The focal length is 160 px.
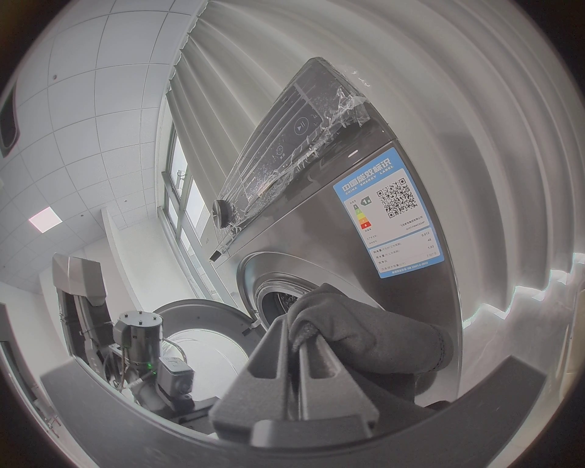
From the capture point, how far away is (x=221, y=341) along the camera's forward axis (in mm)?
375

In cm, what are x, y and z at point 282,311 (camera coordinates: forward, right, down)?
(45.4, -3.1, 23.6)

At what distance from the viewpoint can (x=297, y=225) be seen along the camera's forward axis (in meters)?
0.20

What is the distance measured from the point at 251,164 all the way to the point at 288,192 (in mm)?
75

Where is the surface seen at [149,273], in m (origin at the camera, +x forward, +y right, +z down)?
(2.550, -3.019, 0.836)

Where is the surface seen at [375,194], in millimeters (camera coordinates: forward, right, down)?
(128, 72, -35)

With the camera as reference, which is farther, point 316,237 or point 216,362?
point 216,362

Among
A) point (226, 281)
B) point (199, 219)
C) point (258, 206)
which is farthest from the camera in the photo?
point (199, 219)

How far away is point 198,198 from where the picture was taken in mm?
1976

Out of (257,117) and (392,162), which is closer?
(392,162)

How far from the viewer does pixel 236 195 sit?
0.826ft

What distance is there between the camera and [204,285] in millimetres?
3014

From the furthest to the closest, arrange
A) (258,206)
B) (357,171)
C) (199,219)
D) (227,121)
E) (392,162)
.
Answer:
(199,219) → (227,121) → (258,206) → (357,171) → (392,162)

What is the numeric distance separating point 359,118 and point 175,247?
13.087 ft

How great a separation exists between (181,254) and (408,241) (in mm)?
3969

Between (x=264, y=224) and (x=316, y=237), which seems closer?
(x=316, y=237)

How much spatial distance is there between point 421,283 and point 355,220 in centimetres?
9.3

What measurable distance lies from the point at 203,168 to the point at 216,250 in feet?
3.12

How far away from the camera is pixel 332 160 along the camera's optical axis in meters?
0.14

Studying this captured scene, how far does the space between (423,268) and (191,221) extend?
2968 millimetres

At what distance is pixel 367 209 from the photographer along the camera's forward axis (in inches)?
5.40

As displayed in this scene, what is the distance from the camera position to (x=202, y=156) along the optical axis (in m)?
1.00

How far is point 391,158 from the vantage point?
10.8 cm
